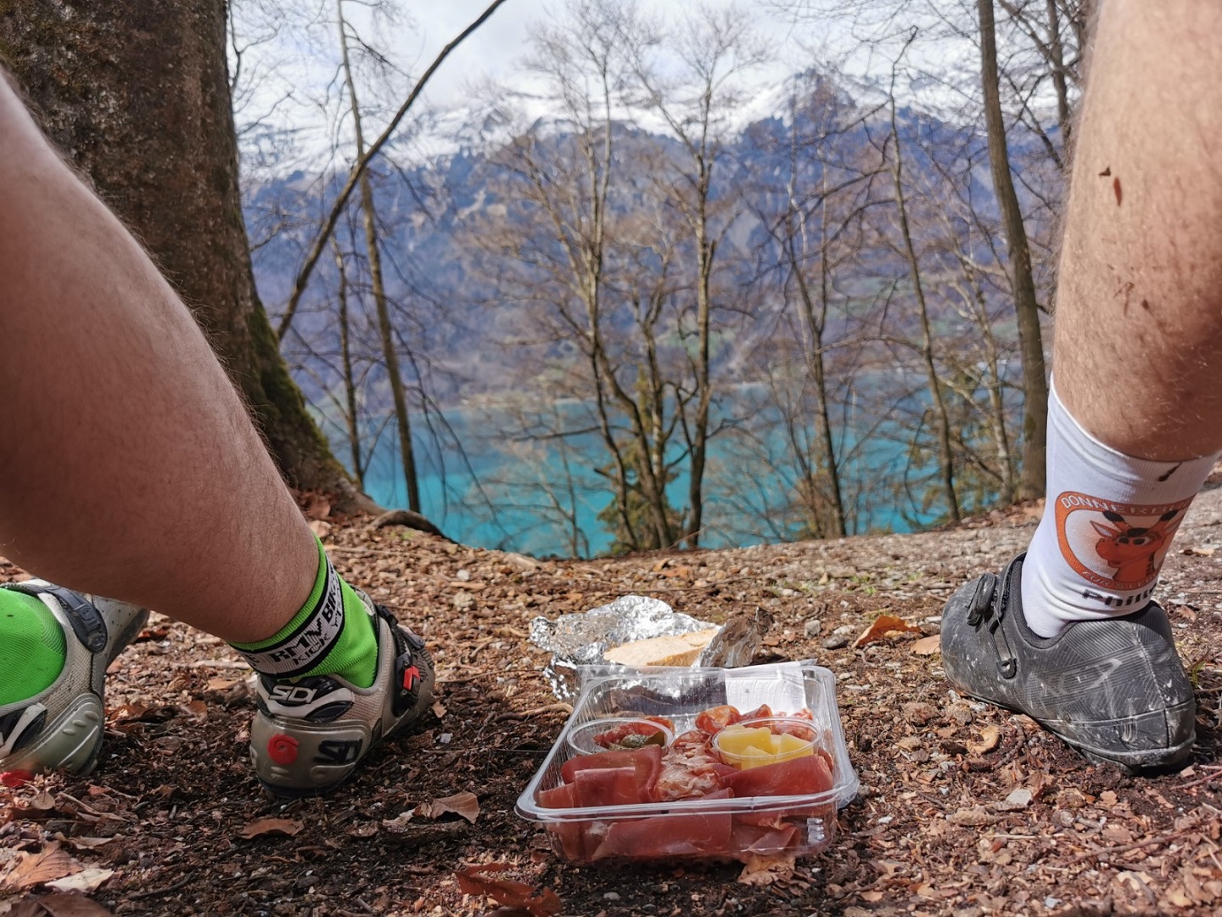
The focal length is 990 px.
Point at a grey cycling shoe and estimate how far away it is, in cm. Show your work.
Location: (1073, 674)
Edges: (944, 616), (1196, 728)
Apparent size = √((1196 - 944)² + (728 - 616)²) = 276 px
Physical size ≈ 16.0 cm
Distance = focal length · physical size / apparent size = 990 · 16.0 / 276 = 57.4 cm
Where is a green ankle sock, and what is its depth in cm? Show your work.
Location: (349, 642)
Edges: (302, 608), (377, 669)
Apparent size = √((377 - 302)² + (669 - 608)²) = 97 px
Physical size ≈ 6.3 cm
Distance = focal length · physical size / apparent size = 990 · 6.3 / 97 = 64.3 cm
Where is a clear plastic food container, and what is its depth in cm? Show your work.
Location: (693, 770)
Edges: (522, 792), (847, 751)
Apparent size = √((847 - 522)² + (792 - 751)²) = 328 px
Physical size ≈ 17.4 cm
Distance = focal length · physical size / apparent size = 990 · 17.4 / 328 = 52.5 cm
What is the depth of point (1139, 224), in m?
0.42
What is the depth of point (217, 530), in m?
0.49
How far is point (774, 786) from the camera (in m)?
0.52
